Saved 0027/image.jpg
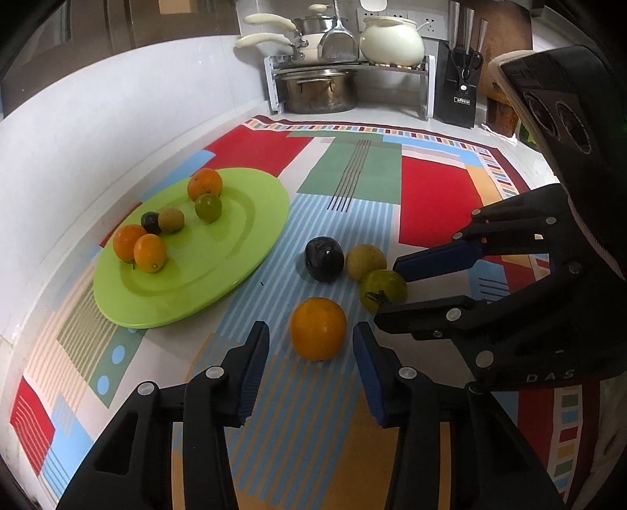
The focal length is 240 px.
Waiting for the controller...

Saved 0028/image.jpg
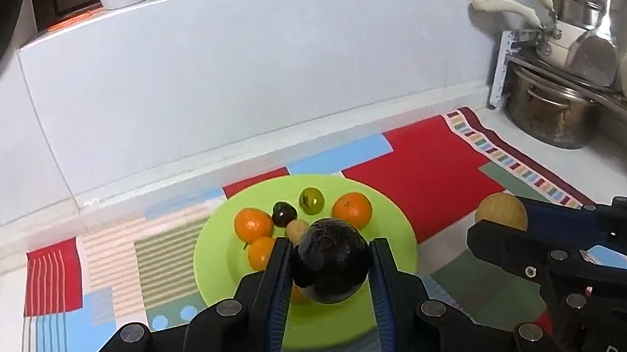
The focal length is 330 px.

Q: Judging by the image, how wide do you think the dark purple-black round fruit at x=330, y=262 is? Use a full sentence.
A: The real-world width of the dark purple-black round fruit at x=330, y=262 is close to 27 millimetres.
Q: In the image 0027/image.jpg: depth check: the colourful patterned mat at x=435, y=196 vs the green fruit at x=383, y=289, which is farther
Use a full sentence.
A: In terms of distance to the camera, between the colourful patterned mat at x=435, y=196 and the green fruit at x=383, y=289 the larger belongs to the colourful patterned mat.
